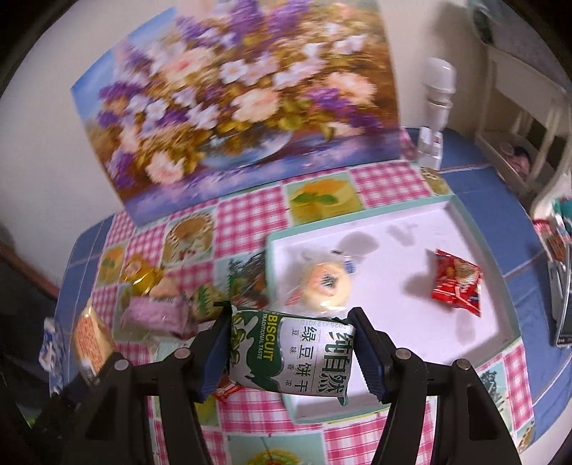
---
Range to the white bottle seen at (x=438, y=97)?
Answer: 6.7 inches
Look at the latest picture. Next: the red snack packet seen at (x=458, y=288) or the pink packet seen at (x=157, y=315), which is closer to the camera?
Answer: The red snack packet
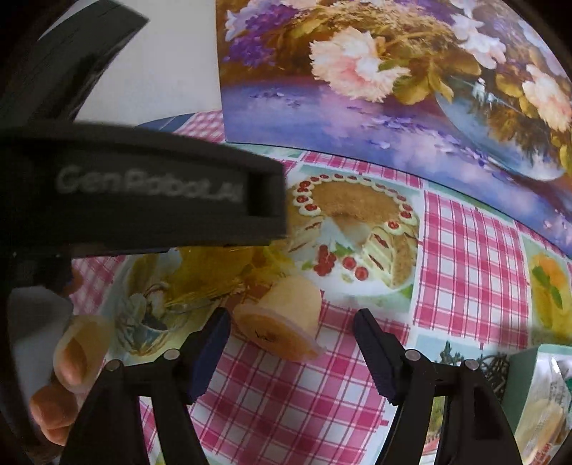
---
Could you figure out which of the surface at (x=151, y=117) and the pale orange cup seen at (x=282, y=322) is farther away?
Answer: The surface at (x=151, y=117)
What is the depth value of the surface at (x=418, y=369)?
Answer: 2.5 inches
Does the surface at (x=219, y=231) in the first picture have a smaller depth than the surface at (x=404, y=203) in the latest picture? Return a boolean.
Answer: False
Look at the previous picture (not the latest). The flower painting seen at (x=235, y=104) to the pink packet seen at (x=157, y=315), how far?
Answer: 13.3 inches
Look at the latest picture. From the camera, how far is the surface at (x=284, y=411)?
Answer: 4.0 inches
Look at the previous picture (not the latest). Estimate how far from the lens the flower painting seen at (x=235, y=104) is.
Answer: 11.3 inches
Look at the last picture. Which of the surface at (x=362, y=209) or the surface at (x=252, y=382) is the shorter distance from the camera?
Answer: The surface at (x=252, y=382)
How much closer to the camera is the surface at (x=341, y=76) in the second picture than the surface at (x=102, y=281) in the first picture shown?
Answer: 9.1 inches
